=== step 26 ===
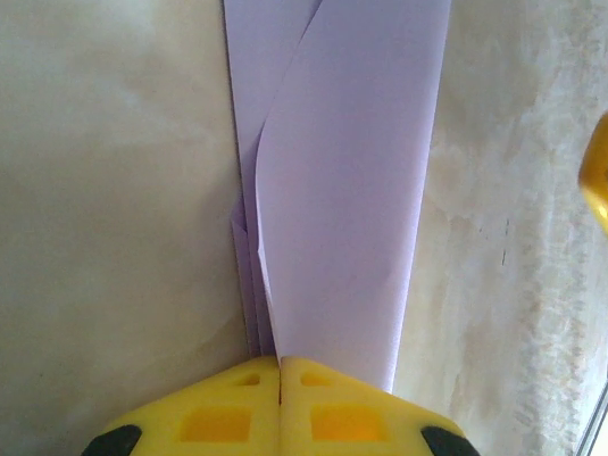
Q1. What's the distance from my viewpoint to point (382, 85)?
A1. approximately 10.4 cm

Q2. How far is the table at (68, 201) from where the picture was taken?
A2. approximately 6.3 cm

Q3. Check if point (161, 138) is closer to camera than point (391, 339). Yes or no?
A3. yes

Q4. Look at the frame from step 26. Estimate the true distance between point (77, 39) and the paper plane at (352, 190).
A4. approximately 6.1 cm

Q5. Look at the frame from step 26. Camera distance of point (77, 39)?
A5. approximately 6.2 cm

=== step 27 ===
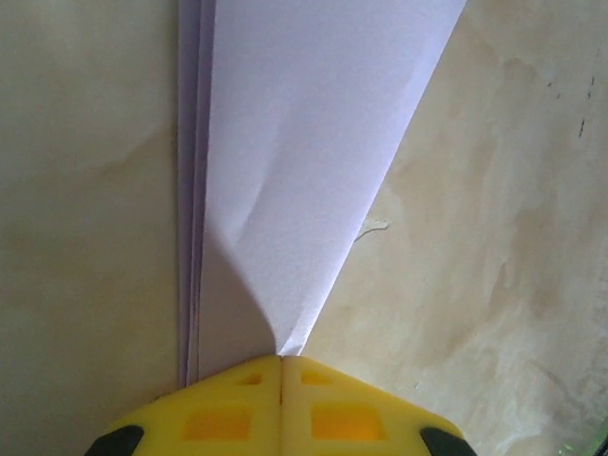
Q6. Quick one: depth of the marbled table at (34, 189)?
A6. approximately 5.8 cm

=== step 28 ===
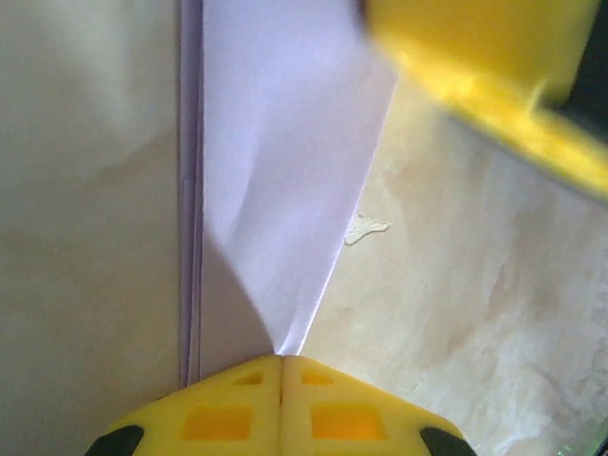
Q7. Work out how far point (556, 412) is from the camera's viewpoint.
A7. approximately 22.3 cm

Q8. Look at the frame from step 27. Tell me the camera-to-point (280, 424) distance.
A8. approximately 6.5 cm

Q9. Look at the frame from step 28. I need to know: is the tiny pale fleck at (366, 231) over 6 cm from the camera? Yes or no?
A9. yes

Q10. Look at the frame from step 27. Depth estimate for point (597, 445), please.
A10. approximately 29.1 cm

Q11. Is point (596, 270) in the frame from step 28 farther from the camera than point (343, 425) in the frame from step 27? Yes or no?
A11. yes

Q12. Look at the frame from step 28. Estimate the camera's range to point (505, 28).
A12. approximately 6.4 cm

